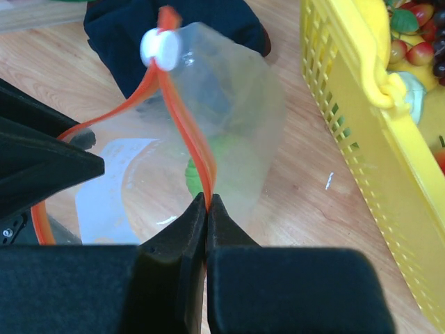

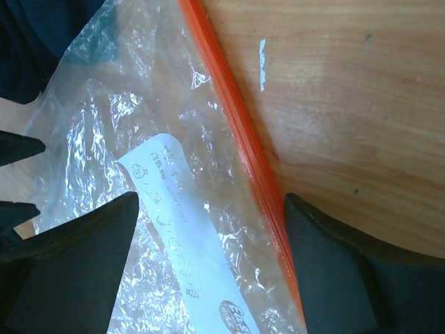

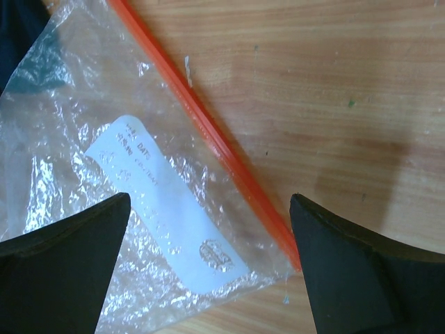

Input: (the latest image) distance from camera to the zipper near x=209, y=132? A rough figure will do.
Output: 7 inches.
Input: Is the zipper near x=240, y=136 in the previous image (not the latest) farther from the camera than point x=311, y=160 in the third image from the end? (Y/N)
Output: N.
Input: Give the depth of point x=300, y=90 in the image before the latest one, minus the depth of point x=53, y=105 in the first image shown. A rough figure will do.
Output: -13 inches.
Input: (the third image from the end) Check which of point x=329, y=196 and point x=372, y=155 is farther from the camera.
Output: Point x=329, y=196.
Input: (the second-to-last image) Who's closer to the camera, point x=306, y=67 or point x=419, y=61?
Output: Point x=419, y=61.
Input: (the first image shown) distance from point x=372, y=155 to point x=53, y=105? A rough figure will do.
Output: 19 inches.
